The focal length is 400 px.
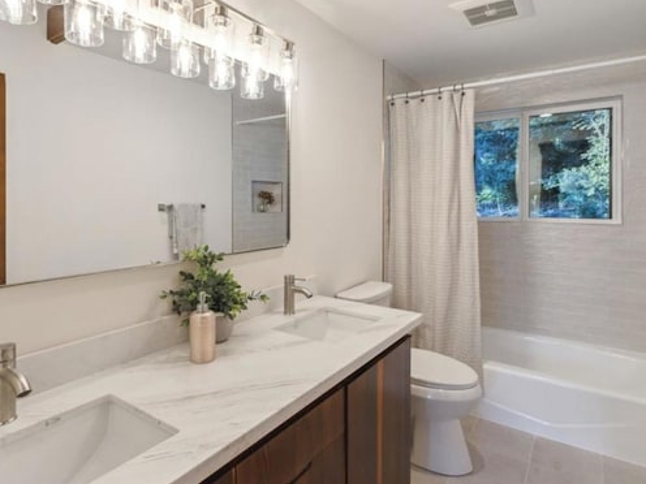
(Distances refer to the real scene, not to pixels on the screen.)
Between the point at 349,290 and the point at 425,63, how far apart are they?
1.71 metres

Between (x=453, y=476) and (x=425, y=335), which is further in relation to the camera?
(x=425, y=335)

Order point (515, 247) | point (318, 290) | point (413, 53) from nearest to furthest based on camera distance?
point (318, 290) → point (413, 53) → point (515, 247)

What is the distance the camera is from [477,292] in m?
2.54

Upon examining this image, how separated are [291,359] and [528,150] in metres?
2.73

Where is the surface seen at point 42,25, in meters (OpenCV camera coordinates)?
(-0.75, -0.58, 1.04)

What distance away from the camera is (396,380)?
1.62 metres

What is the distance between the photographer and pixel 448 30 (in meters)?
2.29

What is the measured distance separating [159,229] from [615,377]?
9.86 ft

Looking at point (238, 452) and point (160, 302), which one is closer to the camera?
point (238, 452)

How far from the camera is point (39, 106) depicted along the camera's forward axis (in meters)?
1.03

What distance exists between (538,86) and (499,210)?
3.11 feet

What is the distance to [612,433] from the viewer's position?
2226mm

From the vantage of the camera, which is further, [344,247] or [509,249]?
[509,249]

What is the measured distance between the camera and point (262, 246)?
69.4 inches

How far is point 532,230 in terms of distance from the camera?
10.1ft

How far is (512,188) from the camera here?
320cm

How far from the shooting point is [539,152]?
3098 millimetres

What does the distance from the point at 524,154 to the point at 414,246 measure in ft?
4.13

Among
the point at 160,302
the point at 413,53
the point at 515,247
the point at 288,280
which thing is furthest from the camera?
the point at 515,247

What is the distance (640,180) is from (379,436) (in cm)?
248

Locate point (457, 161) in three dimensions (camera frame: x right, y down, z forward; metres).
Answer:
(0.85, -0.51, 2.54)

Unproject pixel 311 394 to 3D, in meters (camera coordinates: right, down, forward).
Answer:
(-0.03, 0.41, 1.09)
